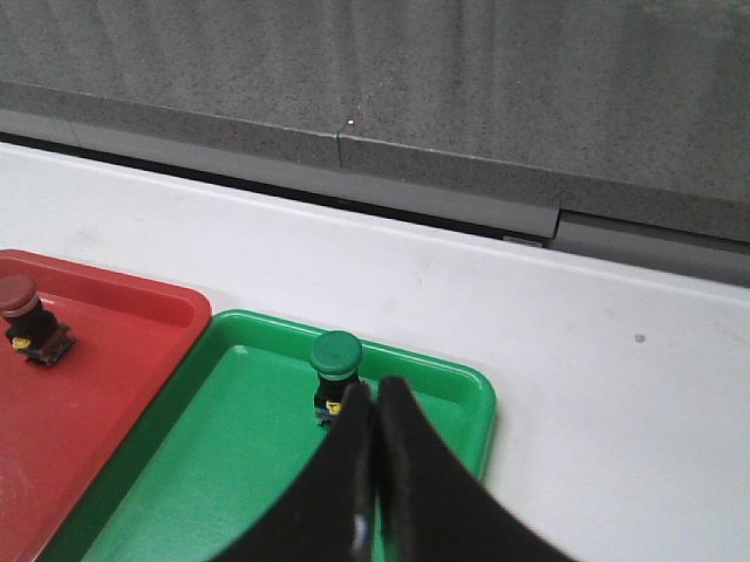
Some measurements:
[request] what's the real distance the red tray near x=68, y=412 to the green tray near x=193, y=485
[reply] approximately 5.0 in
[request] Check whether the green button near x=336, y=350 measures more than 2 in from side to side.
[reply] no
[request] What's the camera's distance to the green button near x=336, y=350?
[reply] approximately 15.7 in
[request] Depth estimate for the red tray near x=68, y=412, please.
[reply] approximately 18.0 in
